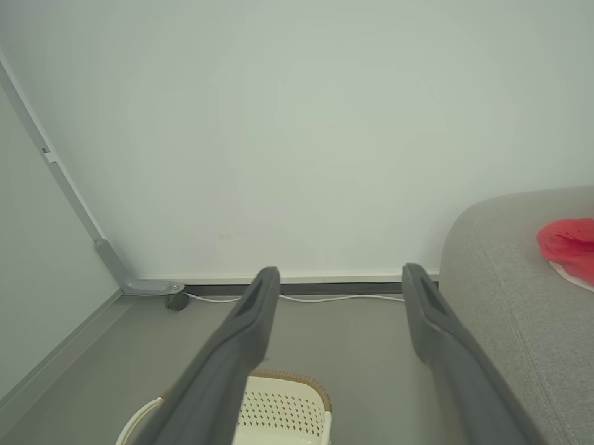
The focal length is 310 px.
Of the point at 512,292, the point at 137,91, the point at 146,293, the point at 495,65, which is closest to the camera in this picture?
the point at 512,292

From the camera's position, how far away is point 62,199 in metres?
0.893

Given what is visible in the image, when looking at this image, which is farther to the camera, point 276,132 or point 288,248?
point 288,248

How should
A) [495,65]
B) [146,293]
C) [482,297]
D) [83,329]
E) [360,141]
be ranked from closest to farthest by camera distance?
1. [482,297]
2. [495,65]
3. [360,141]
4. [83,329]
5. [146,293]

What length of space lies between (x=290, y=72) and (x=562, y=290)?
591 mm

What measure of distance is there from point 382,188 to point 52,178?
854mm

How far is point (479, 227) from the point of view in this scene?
438 millimetres

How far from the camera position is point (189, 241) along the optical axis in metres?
0.942

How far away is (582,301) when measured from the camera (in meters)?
0.246

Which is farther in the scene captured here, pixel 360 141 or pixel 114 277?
pixel 114 277

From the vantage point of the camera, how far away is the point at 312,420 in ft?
1.664

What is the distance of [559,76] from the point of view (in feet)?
1.658

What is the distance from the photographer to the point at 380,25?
556mm

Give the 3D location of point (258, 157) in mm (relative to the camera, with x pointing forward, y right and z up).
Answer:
(752, -90, 152)

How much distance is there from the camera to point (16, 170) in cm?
79.3

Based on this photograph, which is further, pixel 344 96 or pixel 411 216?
pixel 411 216

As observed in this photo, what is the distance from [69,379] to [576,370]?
3.511 ft

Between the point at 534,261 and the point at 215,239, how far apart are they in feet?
2.575

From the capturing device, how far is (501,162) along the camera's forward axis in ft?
1.985

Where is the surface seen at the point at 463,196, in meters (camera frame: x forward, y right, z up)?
(0.662, 0.380, 0.061)

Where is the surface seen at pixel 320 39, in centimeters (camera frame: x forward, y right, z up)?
(59.5, 4.4, 34.5)

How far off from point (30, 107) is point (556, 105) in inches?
46.44

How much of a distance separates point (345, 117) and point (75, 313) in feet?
2.922
